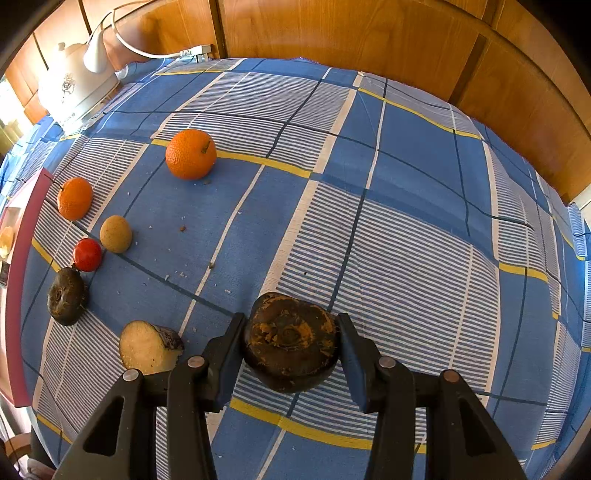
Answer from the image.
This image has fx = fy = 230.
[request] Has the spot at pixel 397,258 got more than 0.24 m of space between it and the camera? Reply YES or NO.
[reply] NO
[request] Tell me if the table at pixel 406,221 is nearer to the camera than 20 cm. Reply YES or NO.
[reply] YES
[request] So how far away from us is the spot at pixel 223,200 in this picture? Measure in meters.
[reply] The spot at pixel 223,200 sits about 0.150 m away.
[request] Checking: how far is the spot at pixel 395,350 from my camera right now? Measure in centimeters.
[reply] 11.6 cm.
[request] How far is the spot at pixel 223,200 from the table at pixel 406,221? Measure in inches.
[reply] Roughly 5.1 in in a straight line.
